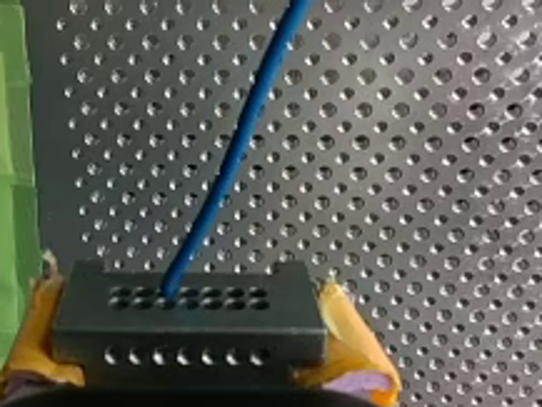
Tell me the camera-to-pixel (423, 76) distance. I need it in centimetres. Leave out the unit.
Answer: 43
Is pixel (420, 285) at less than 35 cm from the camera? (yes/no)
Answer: No
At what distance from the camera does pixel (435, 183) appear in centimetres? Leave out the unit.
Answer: 46
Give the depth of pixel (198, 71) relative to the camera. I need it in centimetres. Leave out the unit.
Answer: 43
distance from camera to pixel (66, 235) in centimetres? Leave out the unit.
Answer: 48
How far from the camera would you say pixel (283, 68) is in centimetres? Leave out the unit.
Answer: 43
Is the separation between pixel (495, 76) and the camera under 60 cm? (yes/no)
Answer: Yes
